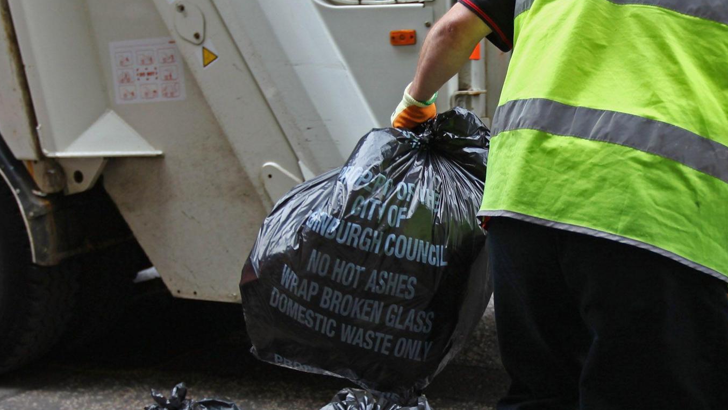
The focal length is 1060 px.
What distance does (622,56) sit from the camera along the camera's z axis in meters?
1.72

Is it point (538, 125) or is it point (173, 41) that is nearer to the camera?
point (538, 125)

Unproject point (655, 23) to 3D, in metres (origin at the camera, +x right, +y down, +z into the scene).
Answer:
(0.47, -0.29, 1.69)

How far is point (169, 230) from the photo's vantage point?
3.66 metres

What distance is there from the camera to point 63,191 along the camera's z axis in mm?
3743

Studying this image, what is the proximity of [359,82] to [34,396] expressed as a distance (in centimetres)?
165

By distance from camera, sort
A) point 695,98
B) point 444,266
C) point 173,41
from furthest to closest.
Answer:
point 173,41, point 444,266, point 695,98

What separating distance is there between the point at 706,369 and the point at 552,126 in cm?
48

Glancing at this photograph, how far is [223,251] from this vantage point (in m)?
3.57

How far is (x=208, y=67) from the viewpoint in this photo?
340cm

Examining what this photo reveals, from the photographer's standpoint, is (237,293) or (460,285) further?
(237,293)

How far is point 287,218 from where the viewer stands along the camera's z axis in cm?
254

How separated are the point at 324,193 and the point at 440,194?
29cm

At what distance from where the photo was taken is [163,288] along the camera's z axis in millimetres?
5042

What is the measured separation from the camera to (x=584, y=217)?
1704 mm

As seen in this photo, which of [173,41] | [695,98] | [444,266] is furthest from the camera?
[173,41]

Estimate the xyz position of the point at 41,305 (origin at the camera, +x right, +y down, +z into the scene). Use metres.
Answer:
(-1.13, 0.35, 3.82)

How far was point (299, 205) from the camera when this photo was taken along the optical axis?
255 centimetres

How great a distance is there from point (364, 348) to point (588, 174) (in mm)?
868

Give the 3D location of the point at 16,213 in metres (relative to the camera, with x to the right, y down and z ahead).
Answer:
(-1.19, 0.03, 3.78)

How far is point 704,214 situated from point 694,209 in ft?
0.07

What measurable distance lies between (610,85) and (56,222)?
97.6 inches
